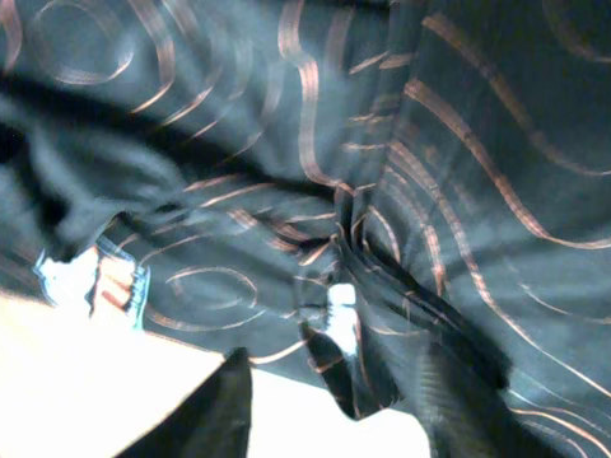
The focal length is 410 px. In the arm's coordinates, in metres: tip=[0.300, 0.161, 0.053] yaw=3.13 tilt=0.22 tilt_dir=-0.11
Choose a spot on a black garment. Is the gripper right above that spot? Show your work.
Black garment: pixel (269, 138)
Where the gripper would land: (370, 265)
Error right in the picture ≈ -0.036 m
Error up in the picture ≈ 0.042 m
Picture right, in the arm's axes = (cos(yaw), sin(yaw)) = (cos(3.13), sin(3.13)) = (-1.000, 0.012)
Picture up, in the arm's axes = (-sin(yaw), cos(yaw)) = (-0.012, -1.000)
Move = error right × picture right + error up × picture up = -0.036 × (-1.000, 0.012) + 0.042 × (-0.012, -1.000) = (0.035, -0.042) m
New position = tip + move = (0.300, 0.161) + (0.035, -0.042) = (0.335, 0.119) m
Length of the move = √(0.035² + (-0.042)²) = 0.055 m
Lined up (within 0.02 m)? 0.055 ≥ 0.02, so no
